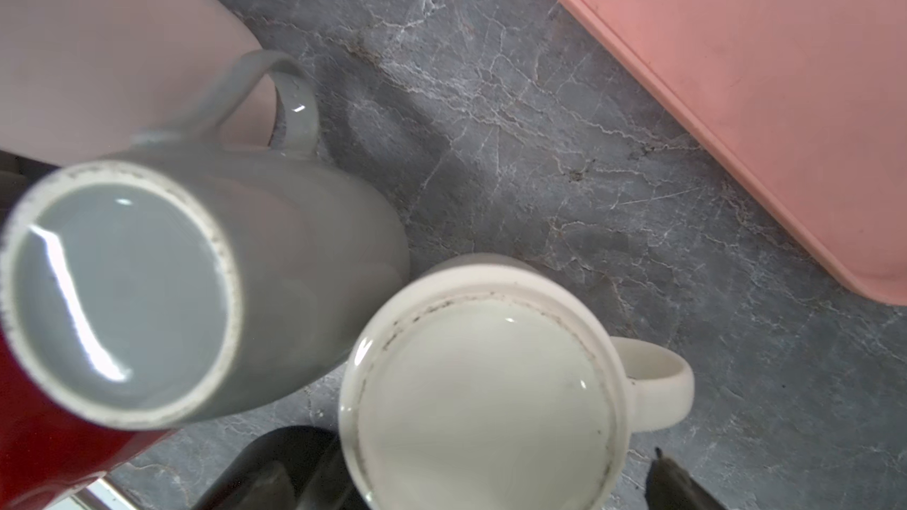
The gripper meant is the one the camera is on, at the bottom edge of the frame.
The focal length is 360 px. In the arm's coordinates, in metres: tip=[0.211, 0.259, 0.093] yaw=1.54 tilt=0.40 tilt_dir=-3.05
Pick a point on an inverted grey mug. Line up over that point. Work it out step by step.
Inverted grey mug: pixel (120, 288)
Spot straight below the gripper: (463, 479)
Offset right in the picture ≈ -0.072 m
Offset up in the picture ≈ 0.050 m
Picture right, in the arm's axes = (cos(yaw), sin(yaw)) = (cos(1.54), sin(1.54)) = (0.031, 1.000)
Picture up, in the arm's axes = (-sin(yaw), cos(yaw)) = (-1.000, 0.031)
Move = offset right × picture right + offset up × picture up = -0.072 × (0.031, 1.000) + 0.050 × (-1.000, 0.031) = (-0.052, -0.070) m
New position = tip + move = (0.211, 0.259) + (-0.052, -0.070) = (0.159, 0.189) m
Length of the move = √((-0.052)² + (-0.070)²) = 0.087 m
Lined up already (within 0.02 m)? 0.087 ≥ 0.02, so no
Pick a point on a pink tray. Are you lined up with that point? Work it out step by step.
Pink tray: pixel (772, 112)
Spot straight below the gripper: (463, 479)
Offset right in the picture ≈ 0.132 m
Offset up in the picture ≈ 0.115 m
Picture right, in the arm's axes = (cos(yaw), sin(yaw)) = (cos(1.54), sin(1.54)) = (0.031, 1.000)
Picture up, in the arm's axes = (-sin(yaw), cos(yaw)) = (-1.000, 0.031)
Move = offset right × picture right + offset up × picture up = 0.132 × (0.031, 1.000) + 0.115 × (-1.000, 0.031) = (-0.111, 0.136) m
New position = tip + move = (0.211, 0.259) + (-0.111, 0.136) = (0.100, 0.395) m
Length of the move = √((-0.111)² + 0.136²) = 0.176 m
Lined up (within 0.02 m)? 0.176 ≥ 0.02, so no
